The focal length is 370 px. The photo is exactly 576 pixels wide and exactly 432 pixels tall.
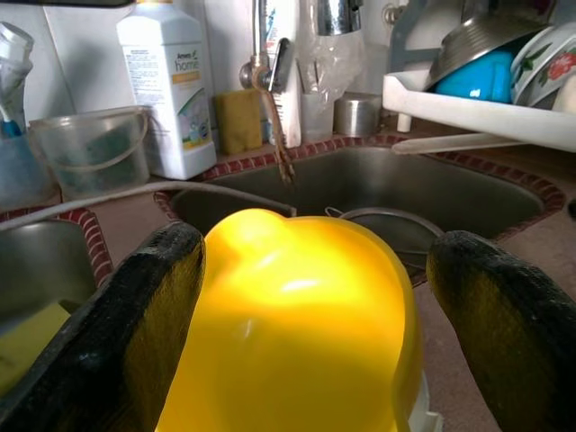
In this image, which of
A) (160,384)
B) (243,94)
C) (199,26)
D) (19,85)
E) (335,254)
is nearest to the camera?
(160,384)

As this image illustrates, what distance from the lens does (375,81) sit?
623 millimetres

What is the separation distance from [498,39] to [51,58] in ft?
2.00

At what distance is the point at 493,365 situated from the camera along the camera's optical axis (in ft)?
0.24

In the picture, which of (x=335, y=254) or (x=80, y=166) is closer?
(x=335, y=254)

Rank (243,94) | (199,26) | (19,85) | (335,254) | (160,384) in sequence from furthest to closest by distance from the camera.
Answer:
1. (243,94)
2. (199,26)
3. (19,85)
4. (335,254)
5. (160,384)

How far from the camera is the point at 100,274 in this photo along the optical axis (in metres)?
0.30

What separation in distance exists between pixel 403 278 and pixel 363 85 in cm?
53.9

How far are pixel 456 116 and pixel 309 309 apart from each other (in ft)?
1.48

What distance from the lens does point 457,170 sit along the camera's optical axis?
1.743ft

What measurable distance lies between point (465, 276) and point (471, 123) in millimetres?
491

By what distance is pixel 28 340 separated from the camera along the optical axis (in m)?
0.40

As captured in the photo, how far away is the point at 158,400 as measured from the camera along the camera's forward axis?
72 millimetres

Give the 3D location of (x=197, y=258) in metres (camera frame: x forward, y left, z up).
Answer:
(0.093, 0.024, -0.011)

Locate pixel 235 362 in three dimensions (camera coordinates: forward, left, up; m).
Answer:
(0.172, 0.027, -0.070)

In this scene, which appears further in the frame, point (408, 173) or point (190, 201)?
point (408, 173)

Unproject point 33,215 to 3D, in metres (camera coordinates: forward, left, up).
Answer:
(0.391, 0.282, -0.001)

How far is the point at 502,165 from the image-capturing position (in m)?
0.50

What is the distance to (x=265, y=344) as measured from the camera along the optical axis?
176 mm

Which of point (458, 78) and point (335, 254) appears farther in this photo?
point (458, 78)

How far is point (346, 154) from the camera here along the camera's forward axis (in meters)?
0.62

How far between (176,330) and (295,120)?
1.699 ft

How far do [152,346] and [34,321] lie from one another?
459 mm
